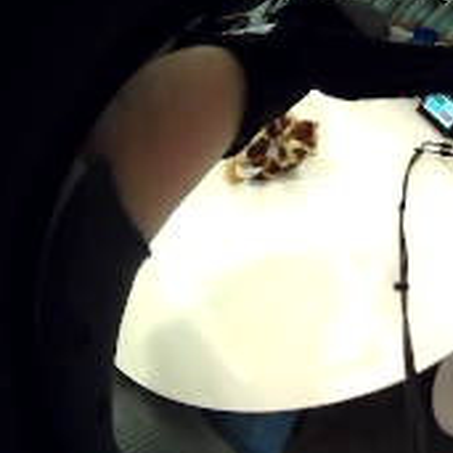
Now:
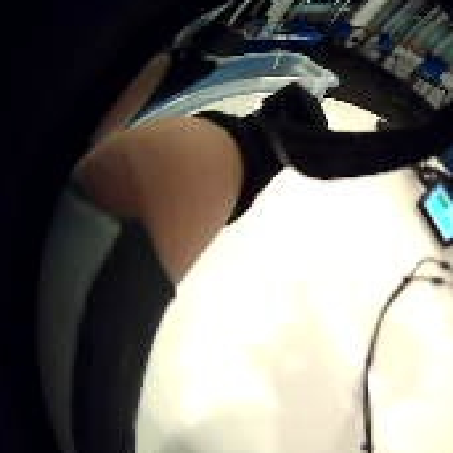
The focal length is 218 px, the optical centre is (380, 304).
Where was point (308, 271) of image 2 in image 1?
[330, 127]
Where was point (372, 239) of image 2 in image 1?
[382, 120]
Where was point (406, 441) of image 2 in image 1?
[440, 264]
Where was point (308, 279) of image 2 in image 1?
[330, 130]
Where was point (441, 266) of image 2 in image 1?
[447, 146]
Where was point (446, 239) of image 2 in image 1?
[447, 128]
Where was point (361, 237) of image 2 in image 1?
[373, 117]
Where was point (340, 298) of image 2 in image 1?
[358, 142]
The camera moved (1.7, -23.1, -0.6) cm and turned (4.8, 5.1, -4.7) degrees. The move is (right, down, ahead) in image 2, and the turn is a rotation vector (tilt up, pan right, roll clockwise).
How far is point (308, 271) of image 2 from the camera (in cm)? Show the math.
Same point in image 1: (330, 127)
Lens distortion: too large to triangulate
Estimated depth ≈ 29.8 cm
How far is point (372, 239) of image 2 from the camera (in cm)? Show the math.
Same point in image 1: (382, 120)
Lens distortion: too large to triangulate
Estimated depth ≈ 37.2 cm
